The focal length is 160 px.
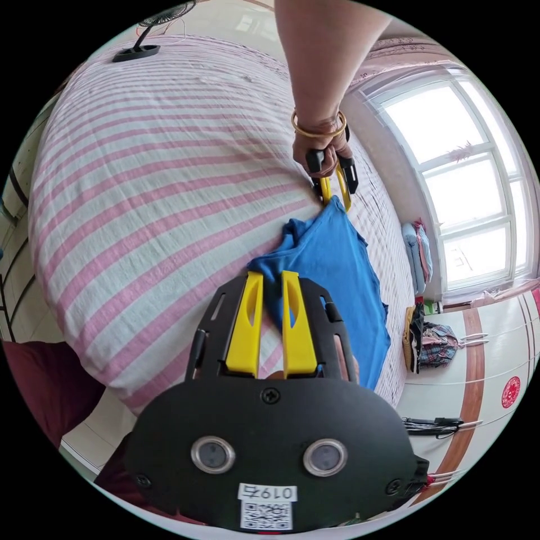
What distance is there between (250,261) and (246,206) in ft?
0.278

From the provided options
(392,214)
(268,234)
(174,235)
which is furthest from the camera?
(392,214)

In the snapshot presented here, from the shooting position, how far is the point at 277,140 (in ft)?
0.940

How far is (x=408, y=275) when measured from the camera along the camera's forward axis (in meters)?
1.059

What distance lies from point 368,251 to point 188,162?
52.9 centimetres

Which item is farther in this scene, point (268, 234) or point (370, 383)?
point (370, 383)

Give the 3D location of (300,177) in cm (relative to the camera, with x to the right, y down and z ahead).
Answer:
(6.4, -21.7, 30.9)

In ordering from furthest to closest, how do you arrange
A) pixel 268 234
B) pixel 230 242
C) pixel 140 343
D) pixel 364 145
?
pixel 364 145, pixel 268 234, pixel 230 242, pixel 140 343

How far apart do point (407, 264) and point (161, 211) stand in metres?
1.637

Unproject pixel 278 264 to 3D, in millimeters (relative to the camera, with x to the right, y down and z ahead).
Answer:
(8, -14, 193)

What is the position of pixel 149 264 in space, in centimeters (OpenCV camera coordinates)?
(-11.7, -1.0, 12.5)

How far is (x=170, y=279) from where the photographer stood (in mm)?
135

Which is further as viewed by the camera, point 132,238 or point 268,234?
point 268,234

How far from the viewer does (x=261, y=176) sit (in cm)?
23.9

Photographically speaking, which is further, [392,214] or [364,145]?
[364,145]

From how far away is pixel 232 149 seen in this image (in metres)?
0.211

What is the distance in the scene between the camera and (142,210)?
124 mm

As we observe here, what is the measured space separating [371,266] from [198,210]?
1.521ft

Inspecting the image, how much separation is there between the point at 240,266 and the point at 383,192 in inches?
60.62

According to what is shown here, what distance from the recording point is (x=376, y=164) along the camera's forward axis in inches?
51.43

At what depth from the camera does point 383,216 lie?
2.522 feet

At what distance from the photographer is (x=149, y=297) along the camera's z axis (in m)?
0.120

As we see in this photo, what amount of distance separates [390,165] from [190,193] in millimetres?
2118
